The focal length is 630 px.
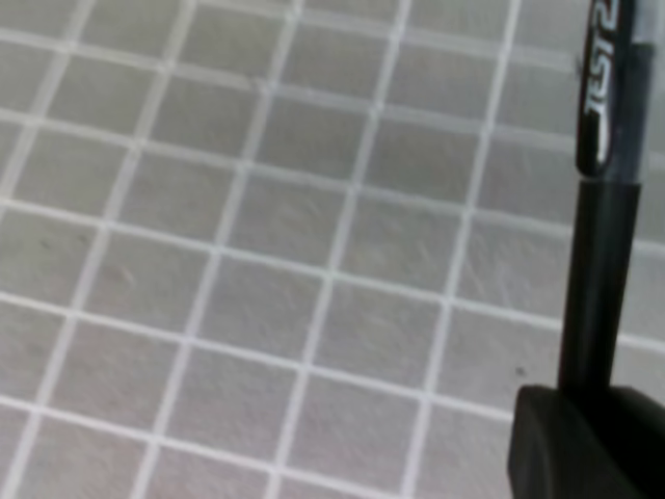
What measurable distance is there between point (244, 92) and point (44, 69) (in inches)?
4.07

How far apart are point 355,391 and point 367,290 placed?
4.9 centimetres

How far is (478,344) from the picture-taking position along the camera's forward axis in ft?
0.994

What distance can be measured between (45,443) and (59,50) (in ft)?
0.646

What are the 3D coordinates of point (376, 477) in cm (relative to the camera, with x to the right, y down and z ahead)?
(2.4, 9.4, 28.5)

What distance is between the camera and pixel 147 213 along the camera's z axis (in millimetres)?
314

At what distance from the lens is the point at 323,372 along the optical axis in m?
0.298

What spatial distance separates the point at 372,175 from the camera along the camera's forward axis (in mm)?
324

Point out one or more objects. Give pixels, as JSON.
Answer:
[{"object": "cap", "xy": [612, 87]}, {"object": "pen", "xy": [594, 292]}]

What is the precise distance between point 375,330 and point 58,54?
21.6cm

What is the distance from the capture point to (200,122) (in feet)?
1.064

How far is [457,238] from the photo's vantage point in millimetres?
316

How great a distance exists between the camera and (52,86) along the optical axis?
0.326 m

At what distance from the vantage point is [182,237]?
31.3cm

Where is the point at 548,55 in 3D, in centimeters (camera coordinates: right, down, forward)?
(12.1, -11.5, 34.2)
